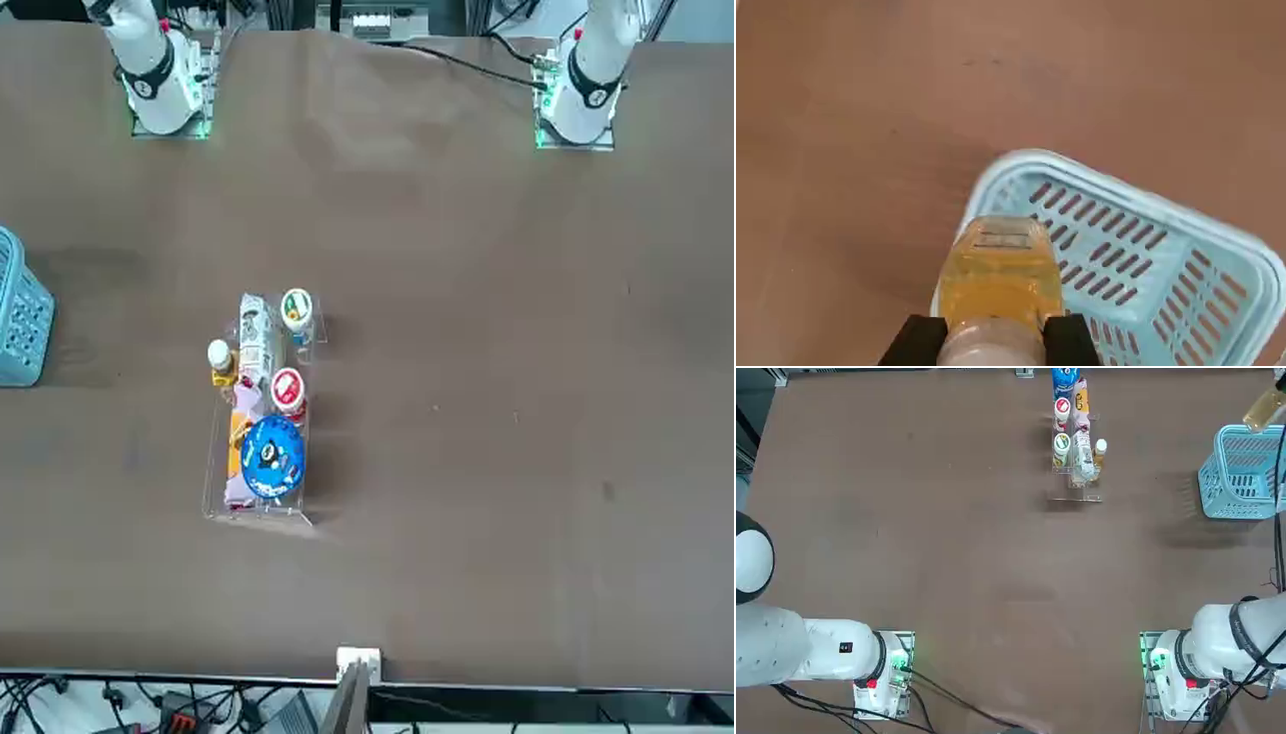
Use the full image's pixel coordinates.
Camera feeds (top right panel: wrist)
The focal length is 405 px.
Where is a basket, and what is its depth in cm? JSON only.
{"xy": [1187, 284], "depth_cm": 53.0}
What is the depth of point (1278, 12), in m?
0.49
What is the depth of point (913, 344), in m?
0.12
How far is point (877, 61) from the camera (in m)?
0.52
